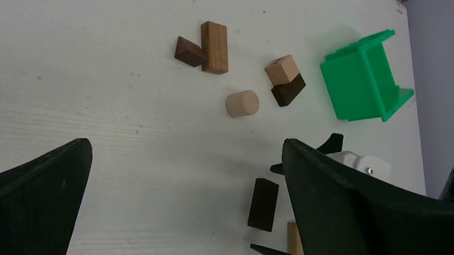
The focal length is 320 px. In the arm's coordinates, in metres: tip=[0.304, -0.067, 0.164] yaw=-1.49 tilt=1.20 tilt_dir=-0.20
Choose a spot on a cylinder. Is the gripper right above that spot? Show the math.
Cylinder: at (243, 103)
Spot straight below the gripper: (81, 176)
Offset right in the picture ≈ 0.169 m
Offset up in the picture ≈ 0.089 m
Picture right, in the arm's axes = (cos(yaw), sin(yaw)) = (cos(-1.49), sin(-1.49)) = (0.081, -0.997)
Picture up, in the arm's axes = (-sin(yaw), cos(yaw)) = (0.997, 0.081)
Move = offset right × picture right + offset up × picture up = 0.169 × (0.081, -0.997) + 0.089 × (0.997, 0.081) = (0.102, -0.161) m
New position = tip + move = (0.304, -0.067) + (0.102, -0.161) = (0.406, -0.228) m
Length of the move = √(0.102² + (-0.161)²) = 0.191 m
Lined up (within 0.02 m)? 0.191 ≥ 0.02, so no
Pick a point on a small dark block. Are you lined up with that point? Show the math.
Small dark block: at (262, 213)
Spot straight below the gripper: (81, 176)
Offset right in the picture ≈ 0.222 m
Offset up in the picture ≈ -0.038 m
Picture right, in the arm's axes = (cos(yaw), sin(yaw)) = (cos(-1.49), sin(-1.49)) = (0.081, -0.997)
Picture up, in the arm's axes = (-sin(yaw), cos(yaw)) = (0.997, 0.081)
Move = offset right × picture right + offset up × picture up = 0.222 × (0.081, -0.997) + (-0.038) × (0.997, 0.081) = (-0.020, -0.224) m
New position = tip + move = (0.304, -0.067) + (-0.020, -0.224) = (0.284, -0.291) m
Length of the move = √((-0.020)² + (-0.224)²) = 0.225 m
Lined up (within 0.02 m)? 0.225 ≥ 0.02, so no
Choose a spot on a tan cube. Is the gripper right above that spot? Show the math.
Tan cube: at (282, 70)
Spot straight below the gripper: (81, 176)
Offset right in the picture ≈ 0.240 m
Offset up in the picture ≈ 0.145 m
Picture right, in the arm's axes = (cos(yaw), sin(yaw)) = (cos(-1.49), sin(-1.49)) = (0.081, -0.997)
Picture up, in the arm's axes = (-sin(yaw), cos(yaw)) = (0.997, 0.081)
Move = offset right × picture right + offset up × picture up = 0.240 × (0.081, -0.997) + 0.145 × (0.997, 0.081) = (0.164, -0.228) m
New position = tip + move = (0.304, -0.067) + (0.164, -0.228) = (0.468, -0.295) m
Length of the move = √(0.164² + (-0.228)²) = 0.281 m
Lined up (within 0.02 m)? 0.281 ≥ 0.02, so no
